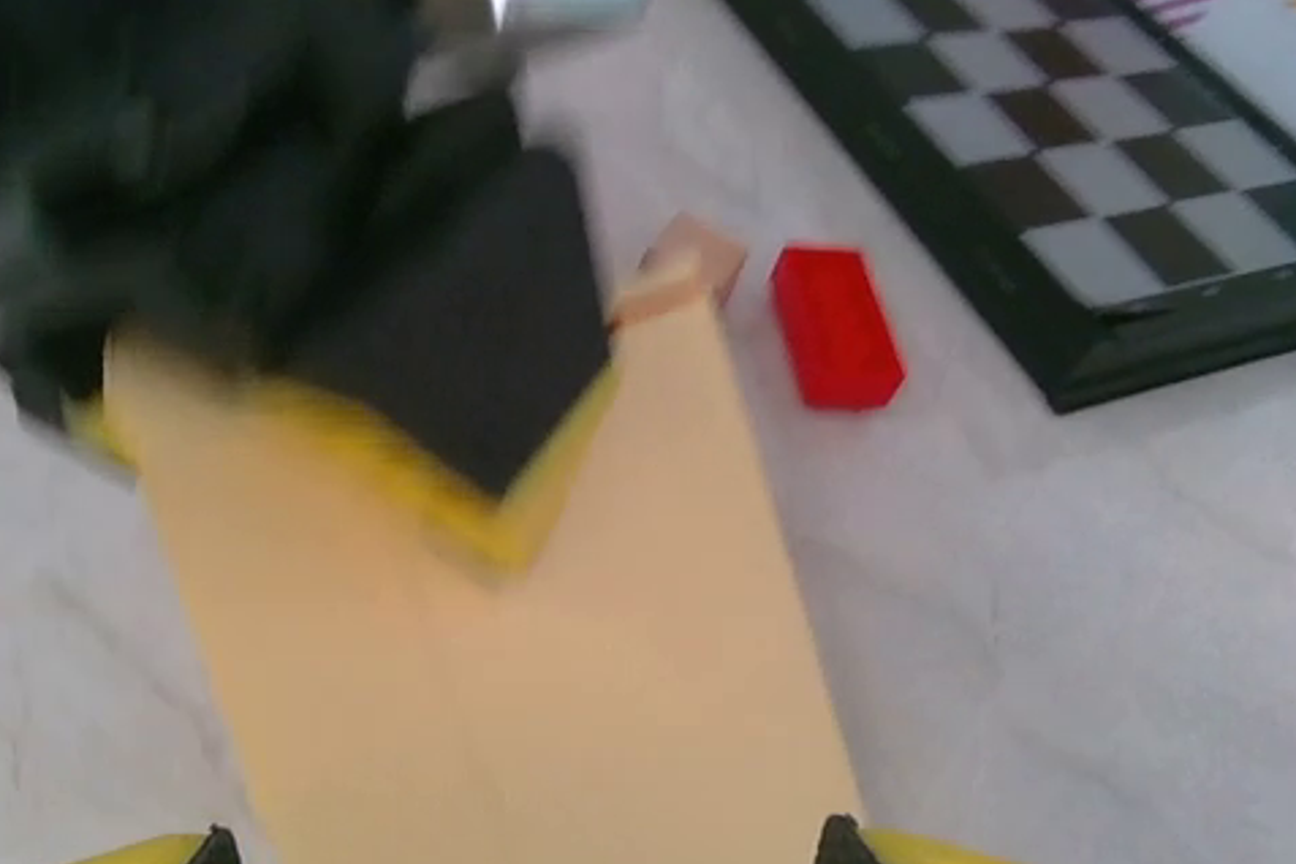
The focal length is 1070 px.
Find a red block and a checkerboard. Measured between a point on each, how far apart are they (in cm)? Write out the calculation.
Red block: pixel (832, 327), depth ≈ 38.1 cm
Checkerboard: pixel (1044, 104), depth ≈ 45.4 cm
Difference across the image ≈ 15.6 cm
Depth difference = 45.4 - 38.1 = 7.3 cm
Distance = sqrt(difference across the image^2 + depth difference^2) = sqrt(15.6^2 + 7.3^2) = 17.2 cm
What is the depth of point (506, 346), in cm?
14.9
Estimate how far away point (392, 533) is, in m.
0.170
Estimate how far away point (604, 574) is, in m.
0.199
